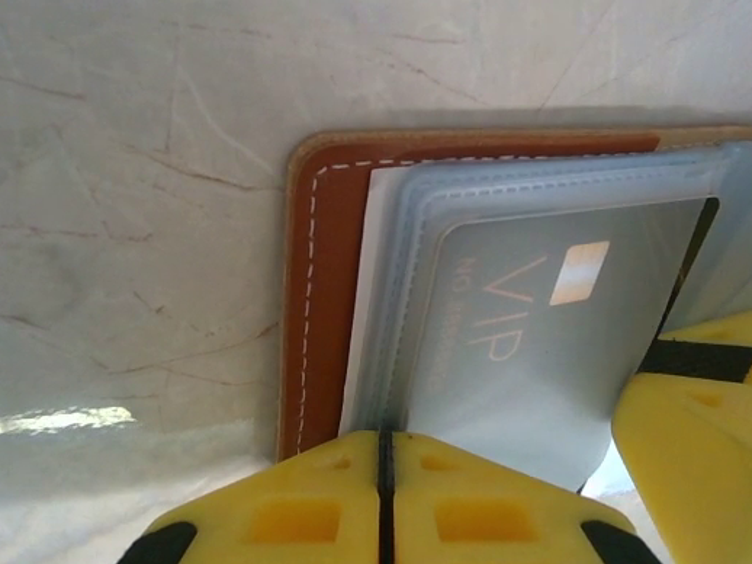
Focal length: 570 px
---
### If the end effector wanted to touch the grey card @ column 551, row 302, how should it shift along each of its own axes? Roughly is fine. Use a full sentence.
The three-part move needed to put the fingertips on the grey card @ column 551, row 302 is 3 centimeters to the right, 2 centimeters up and 1 centimeter forward.

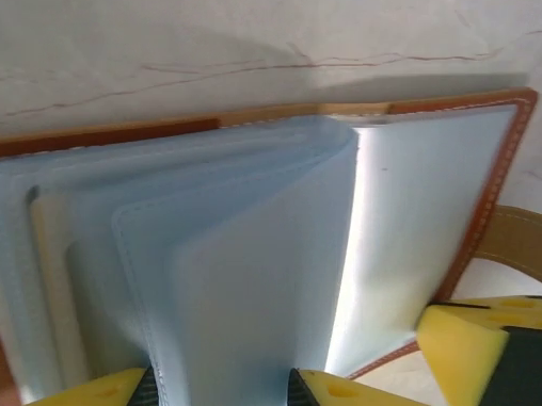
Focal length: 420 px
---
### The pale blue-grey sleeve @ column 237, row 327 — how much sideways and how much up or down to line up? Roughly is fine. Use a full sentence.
Lining the jaws up with the pale blue-grey sleeve @ column 237, row 327 requires a translation of 0 centimeters to the right and 1 centimeter up.

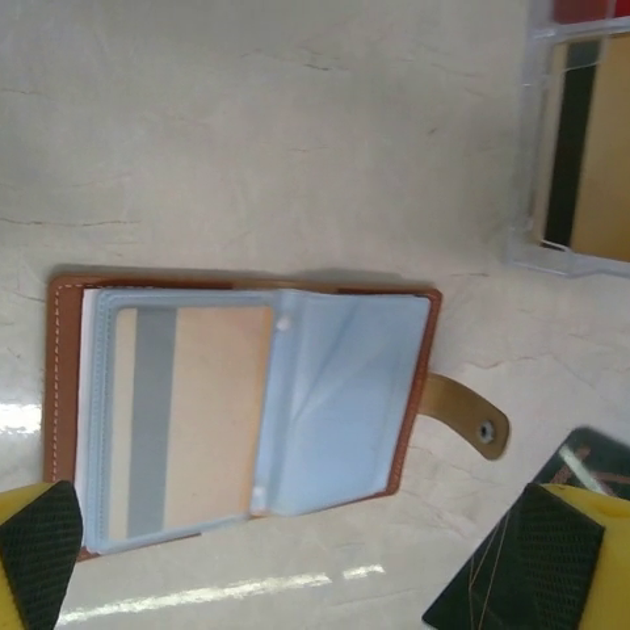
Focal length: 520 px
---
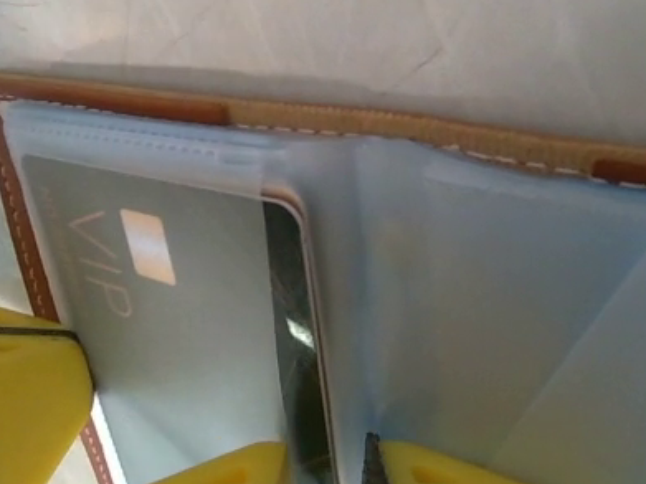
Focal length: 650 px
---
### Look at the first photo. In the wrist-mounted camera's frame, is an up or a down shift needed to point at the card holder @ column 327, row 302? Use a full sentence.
Aiming the end effector at the card holder @ column 327, row 302 requires, in the camera image, a move up.

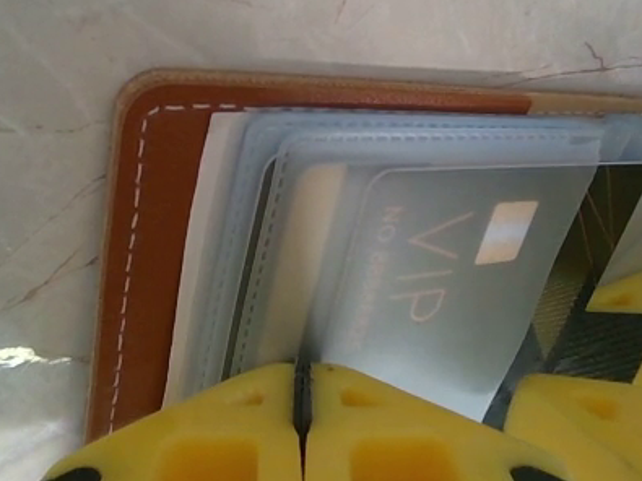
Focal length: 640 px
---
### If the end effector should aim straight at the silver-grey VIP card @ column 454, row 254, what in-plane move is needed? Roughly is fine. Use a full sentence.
To point right at the silver-grey VIP card @ column 454, row 254, I need to shift 2 centimeters to the right and 2 centimeters up.

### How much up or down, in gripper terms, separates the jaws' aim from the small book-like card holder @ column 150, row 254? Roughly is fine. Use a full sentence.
In end-effector coordinates, the vertical delta from the gripper's pointing axis to the small book-like card holder @ column 150, row 254 is 3 centimeters up.

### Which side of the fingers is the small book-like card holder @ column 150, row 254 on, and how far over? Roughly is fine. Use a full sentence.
Measured sideways from the fingers, the position of the small book-like card holder @ column 150, row 254 is 2 centimeters to the left.

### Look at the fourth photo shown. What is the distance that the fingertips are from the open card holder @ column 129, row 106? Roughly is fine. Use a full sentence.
From the fingertips, the distance to the open card holder @ column 129, row 106 comes to 6 centimeters.

